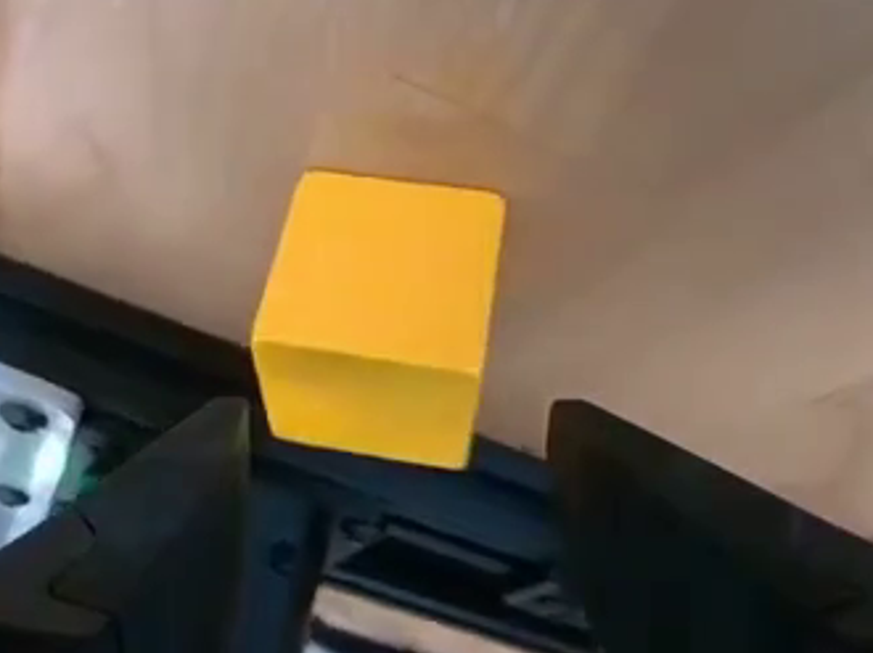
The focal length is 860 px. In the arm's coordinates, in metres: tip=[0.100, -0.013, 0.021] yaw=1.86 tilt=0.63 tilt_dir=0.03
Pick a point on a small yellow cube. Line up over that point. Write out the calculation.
Small yellow cube: at (382, 315)
Spot straight below the gripper: (400, 419)
Gap right in the picture ≈ -0.005 m
Gap up in the picture ≈ 0.013 m
Picture right, in the arm's axes = (cos(yaw), sin(yaw)) = (cos(1.86), sin(1.86)) = (-0.285, 0.958)
Picture up, in the arm's axes = (-sin(yaw), cos(yaw)) = (-0.958, -0.285)
Move = gap right * picture right + gap up * picture up = -0.005 * (-0.285, 0.958) + 0.013 * (-0.958, -0.285) = (-0.011, -0.008) m
Goal = tip + move = (0.100, -0.013) + (-0.011, -0.008) = (0.089, -0.021) m
Distance to move = sqrt((-0.011)^2 + (-0.008)^2) = 0.014 m
Lined up before the move (within 0.02 m)? 0.014 < 0.02, so yes
